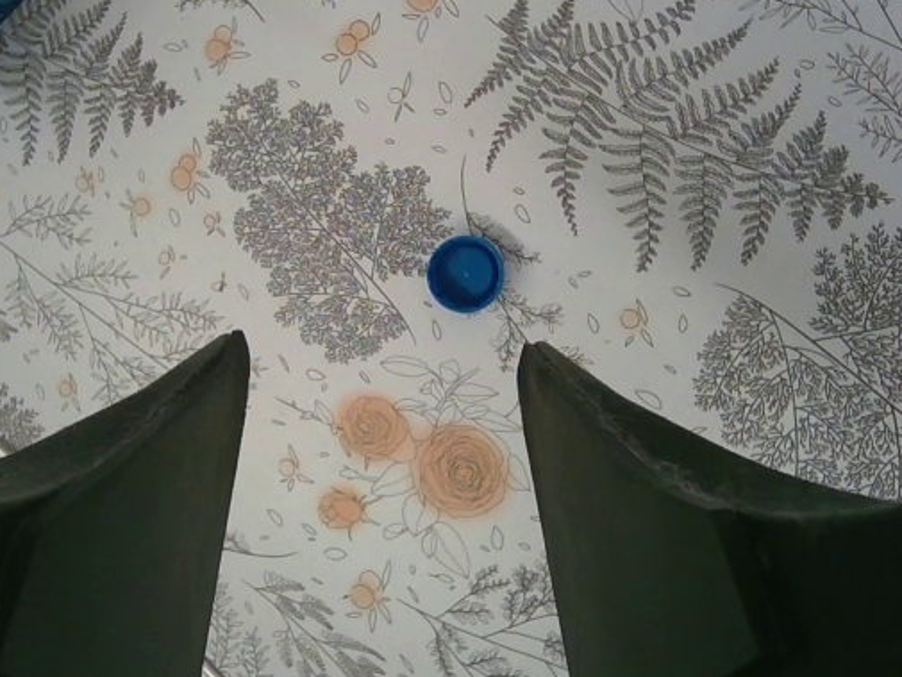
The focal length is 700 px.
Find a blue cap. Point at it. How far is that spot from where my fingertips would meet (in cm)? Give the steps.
Where the fingertips would meet: pixel (382, 354), depth ≈ 14.9 cm
Blue cap: pixel (465, 274), depth ≈ 28.7 cm
Forward = object depth - fingertip depth = 28.7 - 14.9 = 13.8 cm
Right of the fingertips ≈ 3.2 cm
Down from the fingertips ≈ -1.5 cm
Total distance = √(forward² + right² + down²) = √(13.8² + 3.2² + (-1.5)²) = 14.2 cm
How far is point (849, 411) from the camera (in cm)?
25.6
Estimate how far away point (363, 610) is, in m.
0.303
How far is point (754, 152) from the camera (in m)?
0.263
